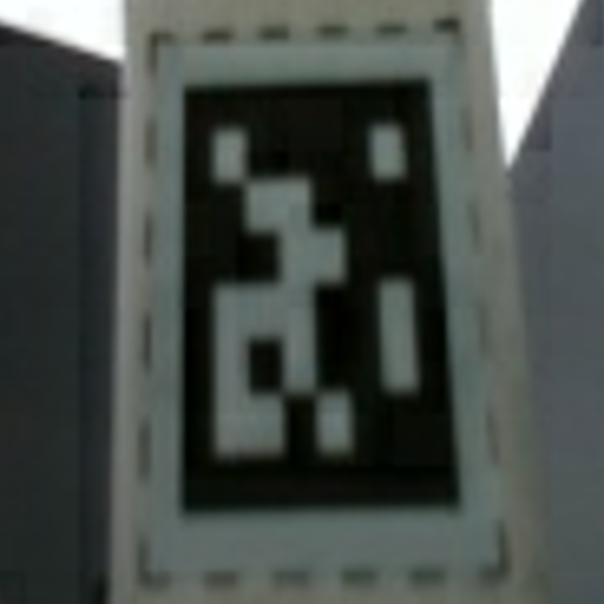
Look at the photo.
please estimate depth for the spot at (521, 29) 15.0 centimetres
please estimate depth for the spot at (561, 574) 28.2 centimetres
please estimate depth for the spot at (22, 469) 26.5 centimetres
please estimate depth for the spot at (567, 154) 20.5 centimetres
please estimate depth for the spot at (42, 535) 28.1 centimetres
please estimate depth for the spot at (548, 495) 26.4 centimetres
